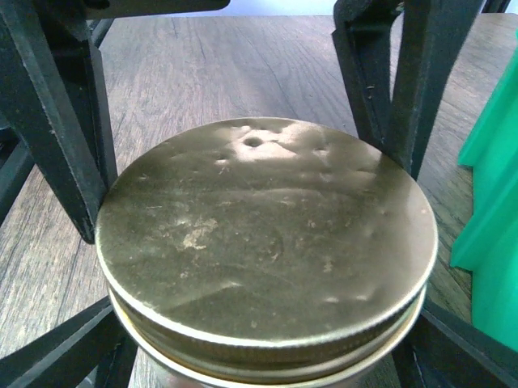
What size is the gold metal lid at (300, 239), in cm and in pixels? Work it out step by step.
True size ~ 7.3 cm
Edge pixels: (99, 256), (435, 229)
Apparent size = sqrt((435 - 99)**2 + (256 - 229)**2) = 337 px
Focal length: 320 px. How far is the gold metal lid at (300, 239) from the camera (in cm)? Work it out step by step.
Depth = focal length * true size / apparent size = 320 * 7.3 / 337 = 6.9 cm
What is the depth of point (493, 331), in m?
0.103
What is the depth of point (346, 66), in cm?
11.5
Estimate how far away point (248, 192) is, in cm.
7.8
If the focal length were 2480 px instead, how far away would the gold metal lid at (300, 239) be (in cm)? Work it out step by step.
Depth = focal length * true size / apparent size = 2480 * 7.3 / 337 = 53.7 cm
